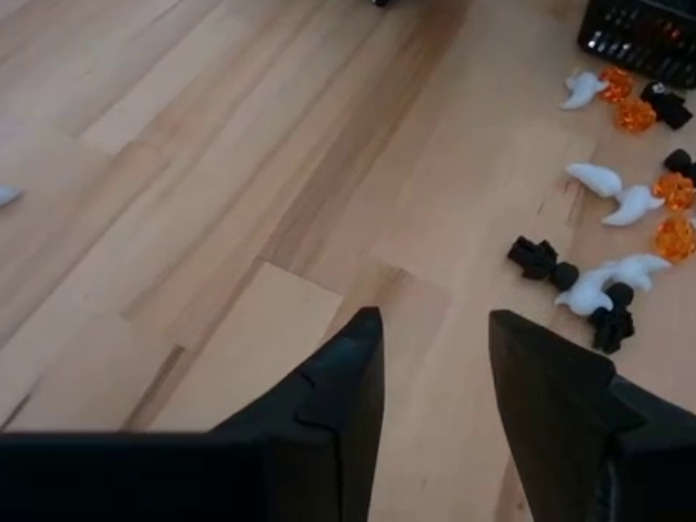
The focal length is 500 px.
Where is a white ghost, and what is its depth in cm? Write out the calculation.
Location: (586, 85)
Edge pixels: (561, 106), (594, 76)
Size in the image = sqrt((594 - 561)^2 + (106 - 76)^2) = 45 px
Physical size: about 2.8 cm
Distance = focal length * physical size / size in the image = 500 * 2.8 / 45 = 31.1 cm
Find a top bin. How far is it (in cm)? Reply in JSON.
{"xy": [673, 20], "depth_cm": 30.2}
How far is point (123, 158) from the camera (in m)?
0.252
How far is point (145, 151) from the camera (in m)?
0.256
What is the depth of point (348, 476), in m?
0.066
